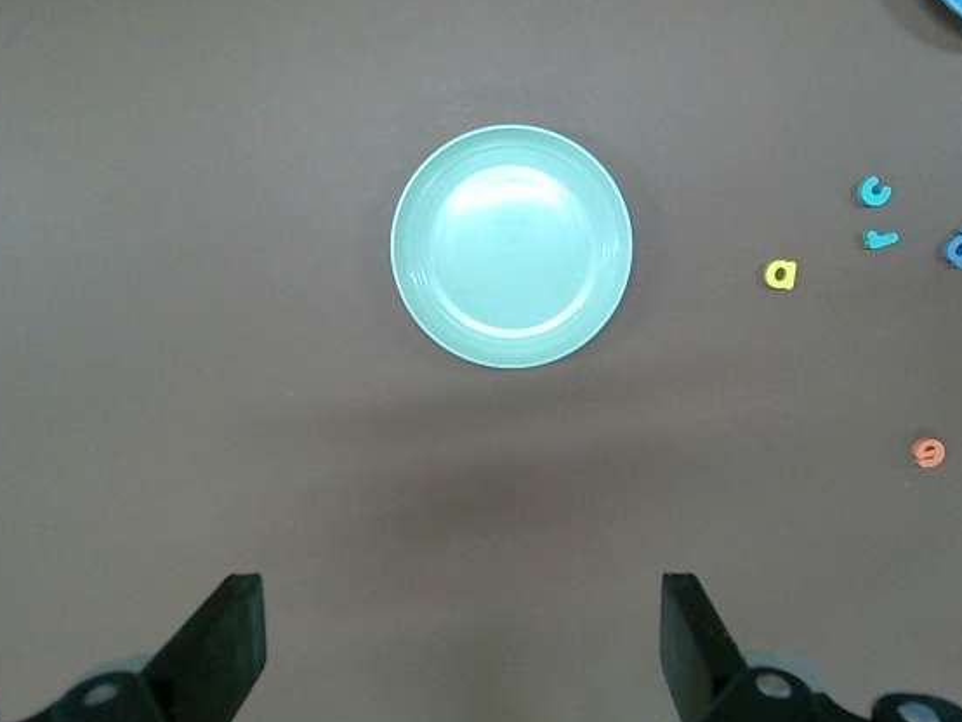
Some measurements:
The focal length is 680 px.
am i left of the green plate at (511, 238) Yes
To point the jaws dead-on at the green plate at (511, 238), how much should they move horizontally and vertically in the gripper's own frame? 13 millimetres to the right and 107 millimetres up
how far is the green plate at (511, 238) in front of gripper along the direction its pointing 414 millimetres
